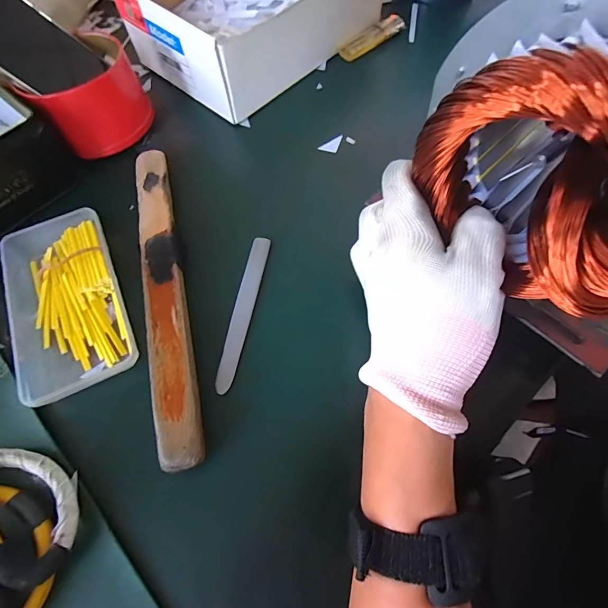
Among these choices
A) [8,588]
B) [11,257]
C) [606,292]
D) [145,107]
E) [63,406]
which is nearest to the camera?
[606,292]

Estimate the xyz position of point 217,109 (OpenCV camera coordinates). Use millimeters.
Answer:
(-90, -202, 386)

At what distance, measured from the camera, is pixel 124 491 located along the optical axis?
0.241 m

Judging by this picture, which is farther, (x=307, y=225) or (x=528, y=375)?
(x=307, y=225)

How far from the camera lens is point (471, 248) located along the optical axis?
183 mm

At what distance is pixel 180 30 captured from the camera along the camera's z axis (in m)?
0.335

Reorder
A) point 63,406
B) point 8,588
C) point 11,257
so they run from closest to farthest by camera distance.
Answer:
point 8,588
point 63,406
point 11,257

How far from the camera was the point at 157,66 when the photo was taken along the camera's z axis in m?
0.417

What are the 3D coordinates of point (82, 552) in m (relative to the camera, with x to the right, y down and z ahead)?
(-0.131, 0.147, 0.220)

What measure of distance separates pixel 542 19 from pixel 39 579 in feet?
1.191

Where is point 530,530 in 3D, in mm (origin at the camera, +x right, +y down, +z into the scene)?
(221, 221, 364)

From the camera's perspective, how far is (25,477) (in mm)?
237

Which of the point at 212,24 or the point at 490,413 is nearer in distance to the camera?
the point at 490,413

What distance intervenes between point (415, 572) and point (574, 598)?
10.23 inches

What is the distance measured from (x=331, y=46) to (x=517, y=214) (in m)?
0.323

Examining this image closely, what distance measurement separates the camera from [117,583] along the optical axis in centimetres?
21.2

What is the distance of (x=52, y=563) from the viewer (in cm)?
21.2

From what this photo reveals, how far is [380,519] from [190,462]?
11.9 cm

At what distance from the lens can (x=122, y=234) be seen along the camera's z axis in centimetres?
39.2

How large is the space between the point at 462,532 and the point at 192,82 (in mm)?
441

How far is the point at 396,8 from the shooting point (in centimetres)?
47.6

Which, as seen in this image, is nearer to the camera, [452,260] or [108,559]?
[452,260]

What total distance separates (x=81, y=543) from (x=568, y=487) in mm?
466
